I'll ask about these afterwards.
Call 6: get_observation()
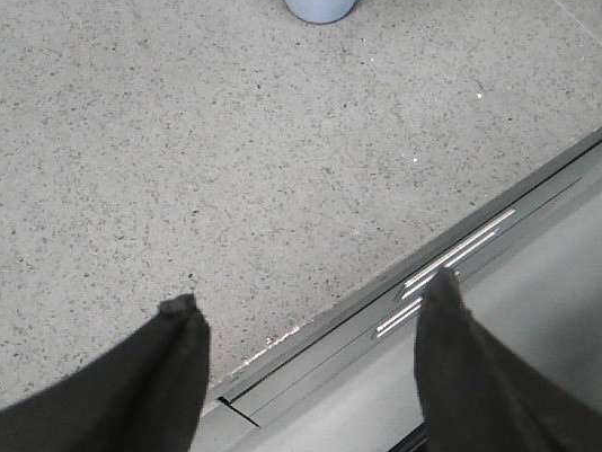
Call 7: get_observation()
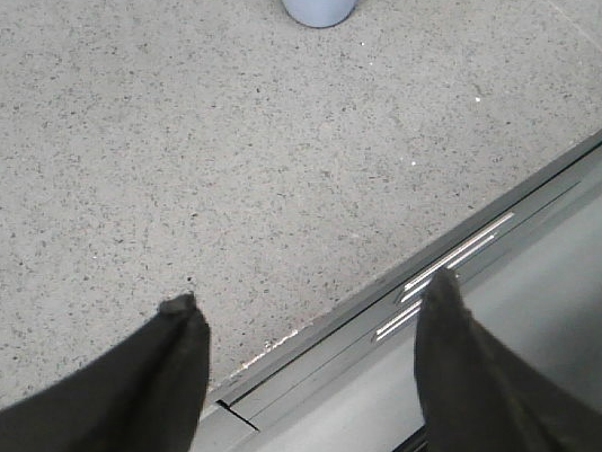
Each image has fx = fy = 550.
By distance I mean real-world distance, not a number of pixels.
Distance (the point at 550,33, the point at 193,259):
31.0 centimetres
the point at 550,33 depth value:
40.9 centimetres
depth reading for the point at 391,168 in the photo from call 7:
36.6 centimetres
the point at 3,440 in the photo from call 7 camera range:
6.8 centimetres
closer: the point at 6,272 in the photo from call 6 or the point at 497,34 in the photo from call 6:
the point at 6,272 in the photo from call 6
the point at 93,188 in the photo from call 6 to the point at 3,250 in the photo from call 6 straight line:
6.2 centimetres
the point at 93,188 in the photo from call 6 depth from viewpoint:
35.9 centimetres
